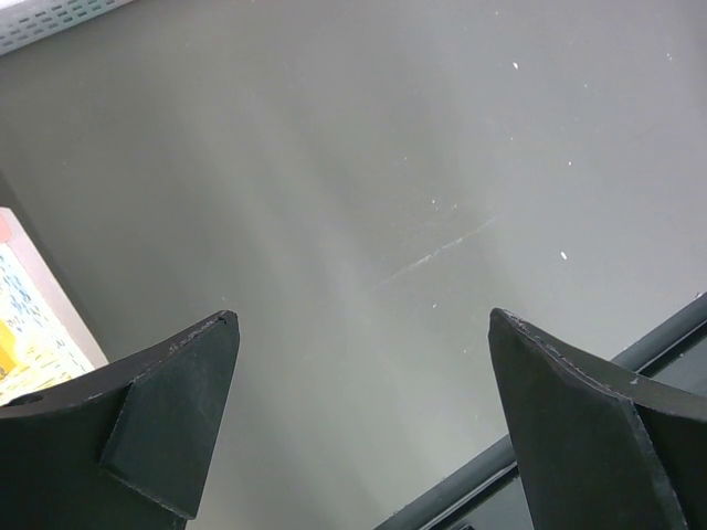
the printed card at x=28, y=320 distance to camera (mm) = 272
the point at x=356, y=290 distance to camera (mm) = 372
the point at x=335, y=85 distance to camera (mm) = 369
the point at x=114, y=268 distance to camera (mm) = 329
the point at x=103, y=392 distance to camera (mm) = 79
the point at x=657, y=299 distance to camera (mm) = 444
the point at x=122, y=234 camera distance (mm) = 331
